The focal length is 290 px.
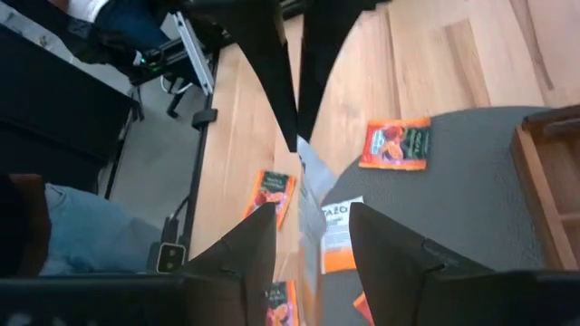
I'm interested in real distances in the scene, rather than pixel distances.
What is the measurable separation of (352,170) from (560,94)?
22.0 cm

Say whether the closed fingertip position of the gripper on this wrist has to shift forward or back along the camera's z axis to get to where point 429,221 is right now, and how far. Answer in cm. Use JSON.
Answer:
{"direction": "forward", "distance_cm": 19.7}

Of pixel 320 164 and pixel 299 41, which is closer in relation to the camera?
pixel 320 164

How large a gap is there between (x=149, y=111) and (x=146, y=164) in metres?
0.482

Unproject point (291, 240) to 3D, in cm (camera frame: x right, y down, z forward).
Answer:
(0.5, 9.8, 38.0)

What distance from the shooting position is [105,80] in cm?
239.6

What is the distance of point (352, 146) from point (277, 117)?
0.863 feet

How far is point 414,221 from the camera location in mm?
313

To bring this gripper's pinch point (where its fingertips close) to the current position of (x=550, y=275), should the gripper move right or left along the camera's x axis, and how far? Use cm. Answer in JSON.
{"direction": "right", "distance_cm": 2.2}

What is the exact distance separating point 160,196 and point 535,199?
1.914 metres

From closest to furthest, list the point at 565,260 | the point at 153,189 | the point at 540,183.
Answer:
the point at 565,260, the point at 540,183, the point at 153,189

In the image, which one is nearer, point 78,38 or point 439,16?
point 439,16

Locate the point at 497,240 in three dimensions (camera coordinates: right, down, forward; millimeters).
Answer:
(197, 71, 272)

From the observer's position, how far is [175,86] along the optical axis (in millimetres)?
2069

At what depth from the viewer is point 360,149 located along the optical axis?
0.376 metres

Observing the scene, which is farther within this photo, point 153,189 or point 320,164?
point 153,189

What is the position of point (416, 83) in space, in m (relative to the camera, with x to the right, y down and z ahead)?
(0.163, -0.103, 0.369)

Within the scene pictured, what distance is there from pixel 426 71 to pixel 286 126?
1.002 ft

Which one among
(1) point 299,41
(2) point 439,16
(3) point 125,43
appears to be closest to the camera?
(2) point 439,16

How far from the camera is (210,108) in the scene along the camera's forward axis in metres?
0.558

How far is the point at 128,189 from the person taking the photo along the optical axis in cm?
207.0

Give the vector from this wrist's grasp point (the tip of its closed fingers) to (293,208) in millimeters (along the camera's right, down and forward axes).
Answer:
(-3, 40, 285)

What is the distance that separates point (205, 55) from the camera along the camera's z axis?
0.596 m

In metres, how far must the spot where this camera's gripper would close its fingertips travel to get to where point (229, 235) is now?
0.042

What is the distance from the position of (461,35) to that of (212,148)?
40.4cm

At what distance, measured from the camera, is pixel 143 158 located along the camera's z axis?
6.920 feet

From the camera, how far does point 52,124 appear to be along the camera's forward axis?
1896 millimetres
